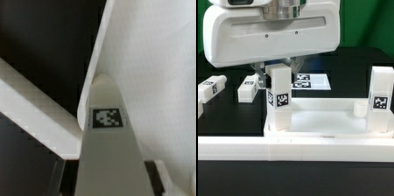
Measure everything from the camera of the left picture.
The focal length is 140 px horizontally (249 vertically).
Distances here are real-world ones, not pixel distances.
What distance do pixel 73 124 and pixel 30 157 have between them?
72 mm

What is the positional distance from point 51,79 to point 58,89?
11 mm

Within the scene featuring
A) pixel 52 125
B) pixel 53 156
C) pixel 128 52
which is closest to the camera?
pixel 52 125

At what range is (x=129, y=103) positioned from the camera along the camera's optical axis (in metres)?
0.18

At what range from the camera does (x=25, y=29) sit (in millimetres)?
162

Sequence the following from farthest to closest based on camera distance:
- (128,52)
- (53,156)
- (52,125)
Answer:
(53,156) → (128,52) → (52,125)

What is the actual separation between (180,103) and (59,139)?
15.3 centimetres

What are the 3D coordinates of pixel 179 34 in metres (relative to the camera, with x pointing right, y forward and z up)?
(0.096, 0.166, 0.042)

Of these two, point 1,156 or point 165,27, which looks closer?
point 165,27

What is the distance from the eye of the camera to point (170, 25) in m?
0.16

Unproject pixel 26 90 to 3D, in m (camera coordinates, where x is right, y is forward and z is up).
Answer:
(-0.080, 0.153, 0.004)

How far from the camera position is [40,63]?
0.17m

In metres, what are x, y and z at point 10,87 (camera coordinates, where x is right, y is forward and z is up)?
(-0.089, 0.139, 0.005)

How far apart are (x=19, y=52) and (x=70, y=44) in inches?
2.39

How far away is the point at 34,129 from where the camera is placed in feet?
0.48

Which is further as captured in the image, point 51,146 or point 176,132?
point 176,132

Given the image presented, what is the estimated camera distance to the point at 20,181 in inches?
7.58

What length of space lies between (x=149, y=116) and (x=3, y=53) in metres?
0.18

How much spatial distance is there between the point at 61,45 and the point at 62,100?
0.04m

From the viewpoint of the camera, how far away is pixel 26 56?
167 mm

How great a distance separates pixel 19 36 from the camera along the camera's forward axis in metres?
0.16

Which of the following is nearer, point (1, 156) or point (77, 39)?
point (77, 39)

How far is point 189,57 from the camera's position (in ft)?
0.56
